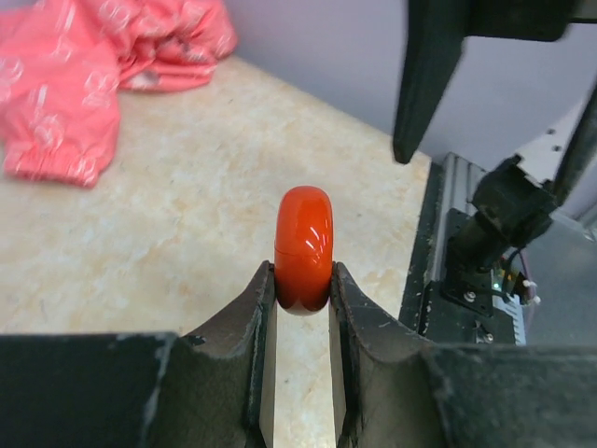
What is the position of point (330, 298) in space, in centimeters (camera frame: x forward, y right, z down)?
(13.6, 1.0, 2.7)

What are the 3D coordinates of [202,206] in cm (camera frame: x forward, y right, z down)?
(42.1, -11.6, -2.1)

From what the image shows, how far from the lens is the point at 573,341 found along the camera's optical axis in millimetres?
474

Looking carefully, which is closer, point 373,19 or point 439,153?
point 373,19

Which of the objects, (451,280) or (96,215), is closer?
(96,215)

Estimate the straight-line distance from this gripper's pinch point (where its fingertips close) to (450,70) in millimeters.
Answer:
103

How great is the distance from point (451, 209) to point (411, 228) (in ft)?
0.347

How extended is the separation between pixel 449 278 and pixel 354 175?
0.700 feet

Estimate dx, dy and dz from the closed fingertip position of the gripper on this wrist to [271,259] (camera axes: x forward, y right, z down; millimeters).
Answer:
(252, -35, 20)

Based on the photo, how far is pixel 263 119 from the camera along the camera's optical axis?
600mm

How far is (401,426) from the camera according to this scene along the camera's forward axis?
2.04 inches

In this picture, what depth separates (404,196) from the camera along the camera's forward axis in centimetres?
58.1

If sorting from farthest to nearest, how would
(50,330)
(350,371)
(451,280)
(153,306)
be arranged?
(451,280)
(153,306)
(50,330)
(350,371)

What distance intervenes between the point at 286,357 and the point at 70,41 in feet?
1.617

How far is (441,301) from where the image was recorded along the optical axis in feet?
1.442

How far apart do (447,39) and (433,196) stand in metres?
0.512

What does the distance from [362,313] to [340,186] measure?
1.491 feet

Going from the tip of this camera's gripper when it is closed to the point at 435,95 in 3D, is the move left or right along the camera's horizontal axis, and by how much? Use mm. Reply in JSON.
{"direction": "right", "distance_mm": 52}

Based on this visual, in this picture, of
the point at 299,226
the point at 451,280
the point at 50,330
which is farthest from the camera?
the point at 451,280

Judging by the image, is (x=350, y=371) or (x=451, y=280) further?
(x=451, y=280)

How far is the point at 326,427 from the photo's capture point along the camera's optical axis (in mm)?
297

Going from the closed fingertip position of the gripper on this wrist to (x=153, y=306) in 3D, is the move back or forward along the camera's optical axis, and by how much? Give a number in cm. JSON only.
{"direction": "forward", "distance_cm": 16.9}

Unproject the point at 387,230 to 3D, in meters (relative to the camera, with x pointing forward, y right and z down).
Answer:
(0.507, 0.117, 0.008)

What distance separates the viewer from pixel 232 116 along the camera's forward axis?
0.578m

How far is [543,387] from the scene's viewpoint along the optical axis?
0.103ft

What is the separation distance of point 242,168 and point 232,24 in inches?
17.04

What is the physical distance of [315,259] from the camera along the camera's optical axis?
0.389 ft
